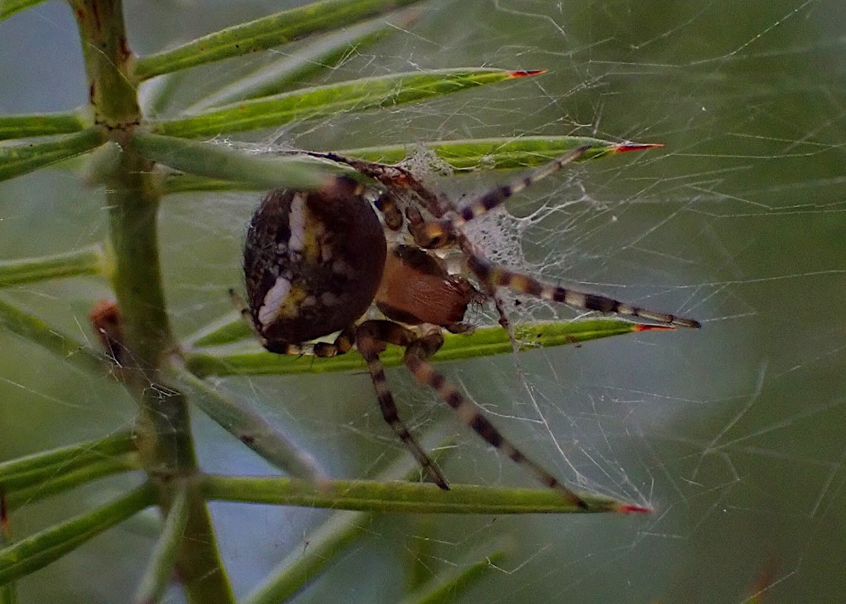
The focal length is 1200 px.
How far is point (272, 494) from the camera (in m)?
0.027
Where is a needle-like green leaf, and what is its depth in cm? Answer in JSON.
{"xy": [457, 156], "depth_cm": 2.8}
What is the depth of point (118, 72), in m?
0.026
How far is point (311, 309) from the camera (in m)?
0.035
